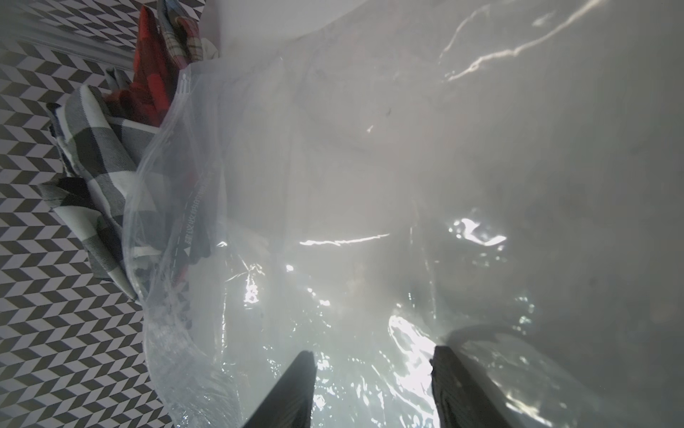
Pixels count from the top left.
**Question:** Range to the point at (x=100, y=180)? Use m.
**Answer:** 0.226 m

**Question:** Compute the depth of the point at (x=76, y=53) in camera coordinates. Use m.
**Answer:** 0.496 m

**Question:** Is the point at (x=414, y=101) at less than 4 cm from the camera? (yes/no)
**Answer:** no

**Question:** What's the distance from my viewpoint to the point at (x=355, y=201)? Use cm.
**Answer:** 11.4 cm

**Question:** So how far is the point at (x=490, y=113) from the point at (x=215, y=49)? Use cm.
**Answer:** 29.5 cm

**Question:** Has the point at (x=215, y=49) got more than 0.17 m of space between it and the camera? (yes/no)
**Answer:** yes

